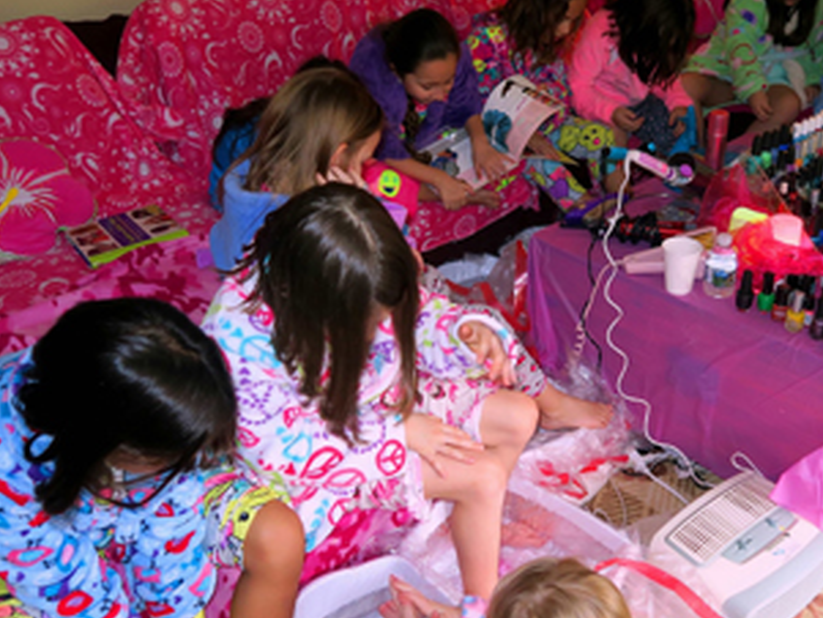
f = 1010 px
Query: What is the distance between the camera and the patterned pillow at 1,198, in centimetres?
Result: 169.6 centimetres
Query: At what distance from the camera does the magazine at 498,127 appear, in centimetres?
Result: 206.8 centimetres
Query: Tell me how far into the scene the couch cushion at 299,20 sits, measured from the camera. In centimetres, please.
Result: 213.2 centimetres
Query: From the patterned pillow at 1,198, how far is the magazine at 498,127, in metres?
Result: 0.931 metres
